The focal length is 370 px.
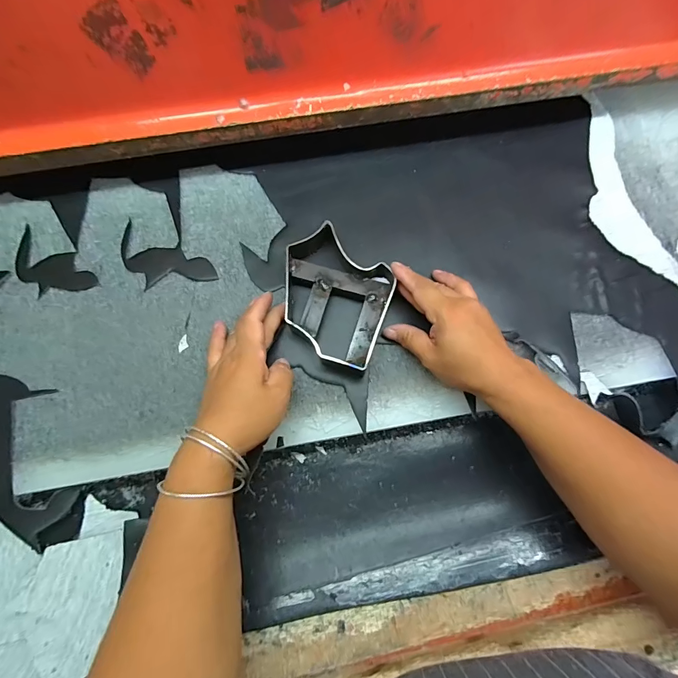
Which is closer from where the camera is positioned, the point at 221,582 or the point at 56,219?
the point at 221,582

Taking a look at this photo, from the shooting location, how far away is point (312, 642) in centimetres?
33.1

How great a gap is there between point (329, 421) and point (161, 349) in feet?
0.605

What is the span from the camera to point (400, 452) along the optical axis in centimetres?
38.8

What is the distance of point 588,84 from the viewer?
1.297 ft

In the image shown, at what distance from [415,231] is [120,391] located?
0.351 metres

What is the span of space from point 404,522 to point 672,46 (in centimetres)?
58.0

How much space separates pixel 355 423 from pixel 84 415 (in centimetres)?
26.0

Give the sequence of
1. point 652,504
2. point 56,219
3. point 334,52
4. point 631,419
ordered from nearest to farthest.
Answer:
point 652,504 < point 334,52 < point 631,419 < point 56,219

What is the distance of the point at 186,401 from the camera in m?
0.373

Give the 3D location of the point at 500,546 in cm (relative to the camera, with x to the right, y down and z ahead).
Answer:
(15.0, 19.1, 34.4)

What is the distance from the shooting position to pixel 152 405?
1.217ft

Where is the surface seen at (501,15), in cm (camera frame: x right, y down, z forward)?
(15.3, -30.4, 33.9)

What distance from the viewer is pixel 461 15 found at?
33.1 centimetres

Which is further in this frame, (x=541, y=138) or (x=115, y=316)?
(x=541, y=138)

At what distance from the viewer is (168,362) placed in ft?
1.254

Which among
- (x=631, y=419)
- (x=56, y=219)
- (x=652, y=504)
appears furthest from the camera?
(x=56, y=219)

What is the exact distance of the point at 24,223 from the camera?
0.424 metres

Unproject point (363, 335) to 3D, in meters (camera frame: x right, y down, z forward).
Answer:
(0.025, -0.004, 0.368)

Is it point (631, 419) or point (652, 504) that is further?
point (631, 419)

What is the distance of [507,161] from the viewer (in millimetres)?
436

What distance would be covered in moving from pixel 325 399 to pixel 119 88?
13.48 inches

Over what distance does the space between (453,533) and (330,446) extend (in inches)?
5.62
